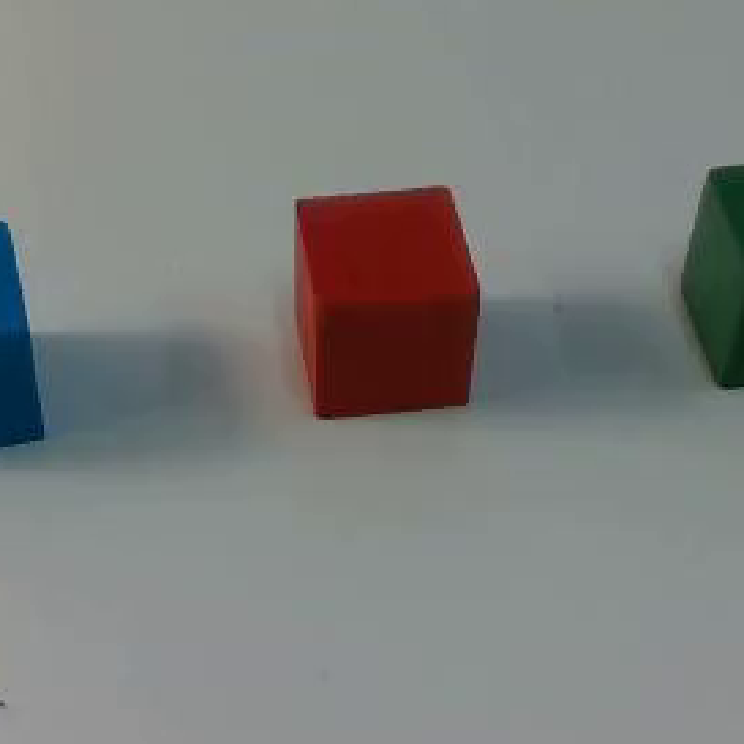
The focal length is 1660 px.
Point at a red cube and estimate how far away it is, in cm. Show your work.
Location: (382, 260)
Endpoints: (378, 195), (397, 409)
Span in the image = √((397 − 378)² + (409 − 195)²) = 215 px
True span ≈ 6.7 cm
Distance = focal length × true span / span in the image = 1660 × 6.7 / 215 = 51.7 cm
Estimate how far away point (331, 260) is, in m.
0.50
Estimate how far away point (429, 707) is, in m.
0.46
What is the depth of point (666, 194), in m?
0.59
